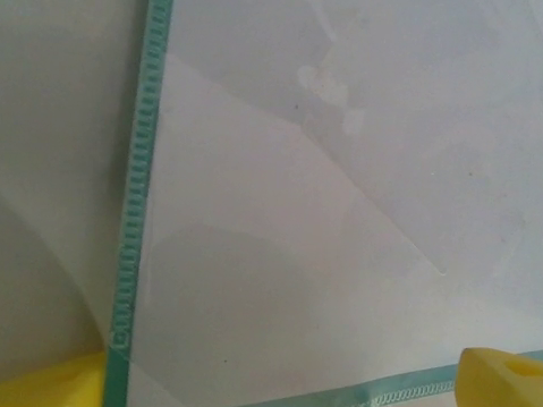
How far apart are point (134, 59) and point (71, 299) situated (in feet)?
0.153

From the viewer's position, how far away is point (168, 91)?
8.4cm

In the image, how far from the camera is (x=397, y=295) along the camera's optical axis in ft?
0.409

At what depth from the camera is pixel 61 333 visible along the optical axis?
8.6 cm

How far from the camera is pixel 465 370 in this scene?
0.088 metres

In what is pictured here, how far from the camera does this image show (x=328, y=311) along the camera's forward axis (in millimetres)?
113

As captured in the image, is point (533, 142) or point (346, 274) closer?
point (346, 274)

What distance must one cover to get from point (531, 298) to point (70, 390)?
153 mm

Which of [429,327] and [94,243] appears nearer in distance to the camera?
[94,243]

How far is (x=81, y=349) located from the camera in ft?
0.291

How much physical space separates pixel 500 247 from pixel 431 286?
32 millimetres

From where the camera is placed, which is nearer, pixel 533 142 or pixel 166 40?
pixel 166 40

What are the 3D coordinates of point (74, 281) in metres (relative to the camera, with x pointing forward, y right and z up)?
(0.086, -0.037, -0.015)

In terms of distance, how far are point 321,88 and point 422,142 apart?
0.115ft

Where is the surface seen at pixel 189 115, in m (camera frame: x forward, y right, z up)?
(0.087, -0.016, 0.017)

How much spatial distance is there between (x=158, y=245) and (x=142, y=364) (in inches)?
0.98

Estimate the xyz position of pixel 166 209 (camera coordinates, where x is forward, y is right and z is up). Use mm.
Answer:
(88, -21, -1)

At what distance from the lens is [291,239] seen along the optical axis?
10.4cm

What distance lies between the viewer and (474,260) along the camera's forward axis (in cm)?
13.8

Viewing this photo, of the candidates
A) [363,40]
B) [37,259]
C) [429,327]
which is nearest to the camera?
[37,259]

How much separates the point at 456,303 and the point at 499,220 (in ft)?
0.098

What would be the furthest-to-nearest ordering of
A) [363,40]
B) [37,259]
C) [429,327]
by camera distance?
[429,327] → [363,40] → [37,259]

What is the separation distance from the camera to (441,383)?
14.3 centimetres
